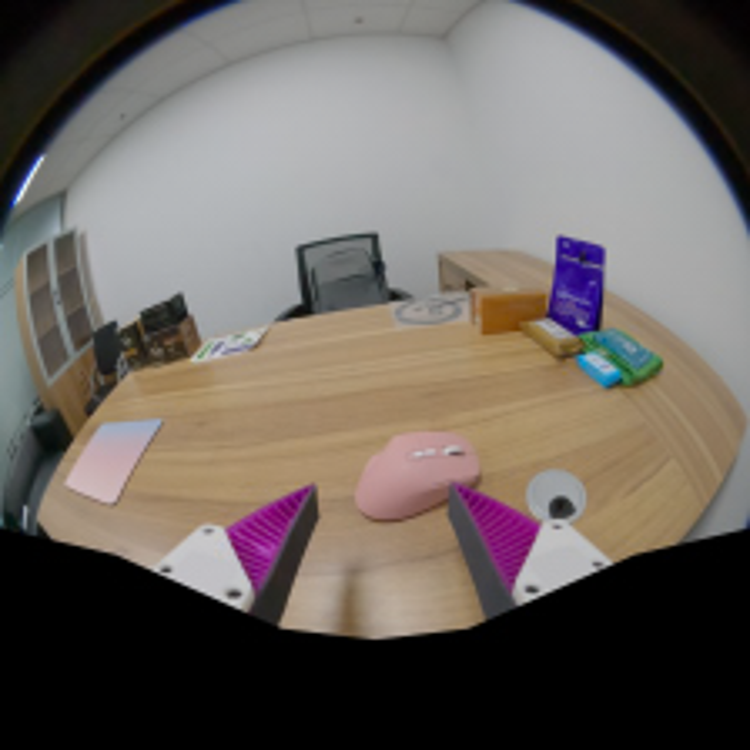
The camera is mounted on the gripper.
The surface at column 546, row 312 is 3.2 cm above the table.
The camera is 23.9 cm above the table.
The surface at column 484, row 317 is 3.5 cm above the table.
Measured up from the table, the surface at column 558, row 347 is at 2.4 cm.
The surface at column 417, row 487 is 2.8 cm above the table.
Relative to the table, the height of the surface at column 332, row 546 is 0.0 cm.
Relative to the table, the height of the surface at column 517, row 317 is 2.8 cm.
